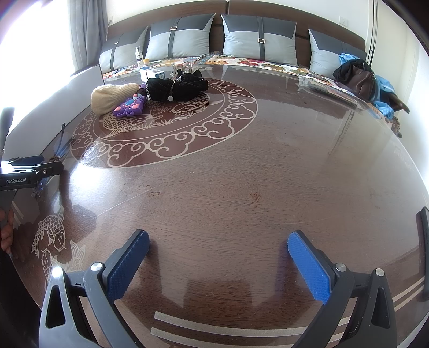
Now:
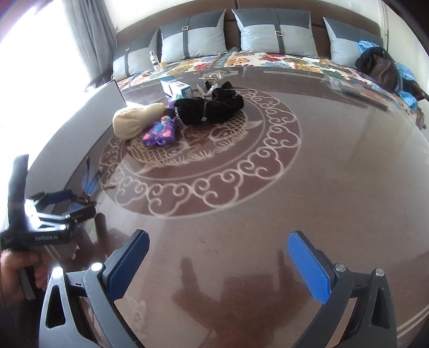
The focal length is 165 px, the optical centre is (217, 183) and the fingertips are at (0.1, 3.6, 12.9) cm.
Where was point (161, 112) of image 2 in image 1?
[134, 90]
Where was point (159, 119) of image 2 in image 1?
[131, 96]
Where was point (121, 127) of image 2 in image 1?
[97, 102]
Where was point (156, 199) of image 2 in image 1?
[115, 155]
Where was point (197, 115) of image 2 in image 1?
[164, 93]
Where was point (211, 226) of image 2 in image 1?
[158, 173]
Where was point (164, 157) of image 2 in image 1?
[129, 125]
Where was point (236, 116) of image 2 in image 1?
[200, 97]
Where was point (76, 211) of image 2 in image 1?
[46, 164]
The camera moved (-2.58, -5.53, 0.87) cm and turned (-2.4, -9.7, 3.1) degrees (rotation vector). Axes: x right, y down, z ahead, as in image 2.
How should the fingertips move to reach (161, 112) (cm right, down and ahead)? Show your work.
In image 1: (134, 90)
Lens distortion: too large to triangulate
Depth by eye ≈ 25.8 cm
Right of the camera ≈ -9.8 cm
Down from the camera ≈ -12.5 cm
Offset = (right, down, depth) − fingertips = (-9.8, -12.5, 25.8) − (0.1, 3.6, 12.9) = (-9.9, -16.1, 12.9) cm
Would the fingertips close on that exact spot? no
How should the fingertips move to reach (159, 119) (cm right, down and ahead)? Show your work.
In image 1: (131, 96)
Lens distortion: too large to triangulate
Depth by eye ≈ 26.4 cm
Right of the camera ≈ -10.3 cm
Down from the camera ≈ -11.4 cm
Offset = (right, down, depth) − fingertips = (-10.3, -11.4, 26.4) − (0.1, 3.6, 12.9) = (-10.4, -15.0, 13.5) cm
Would the fingertips close on that exact spot? no
